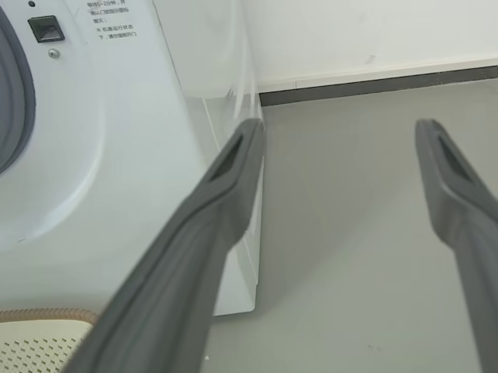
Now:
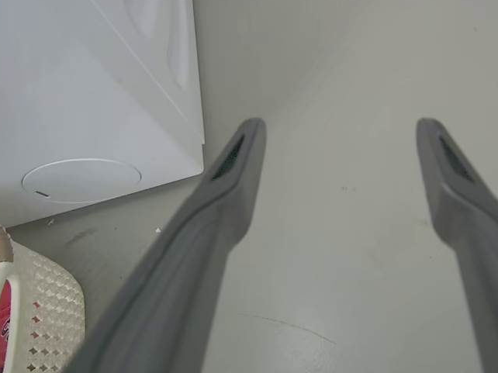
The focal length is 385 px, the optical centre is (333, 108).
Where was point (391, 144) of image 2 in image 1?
[416, 305]
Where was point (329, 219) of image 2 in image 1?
[356, 368]
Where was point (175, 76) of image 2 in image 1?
[251, 221]
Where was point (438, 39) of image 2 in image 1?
hidden
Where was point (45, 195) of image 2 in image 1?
hidden
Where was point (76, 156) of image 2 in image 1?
hidden
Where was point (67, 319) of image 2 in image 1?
out of view
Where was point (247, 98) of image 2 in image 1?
[298, 246]
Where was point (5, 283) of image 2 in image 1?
hidden
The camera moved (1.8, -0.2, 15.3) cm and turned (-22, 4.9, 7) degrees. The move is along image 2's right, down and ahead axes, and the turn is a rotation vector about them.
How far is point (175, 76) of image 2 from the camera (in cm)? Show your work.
Same point in image 1: (251, 221)
Lens distortion: small
Without the rotation = (251, 221) rotated by (22, -4.9, -7) degrees = (225, 82)
Parallax in x = 225 - 175 = 50 px
Pixels from centre = 225 - 333 = -108 px
Depth = (focal length × move right - pixels from centre × move ahead) / parallax = (385 × 1.8 - (-108) × 15.3) / 50 = (693 - (-1652.4)) / 50 = 2345.4 / 50 = 46.9 cm
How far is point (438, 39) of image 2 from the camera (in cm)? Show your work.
Same point in image 1: hidden, so can't triangulate
Estimated depth ≈ 59.6 cm
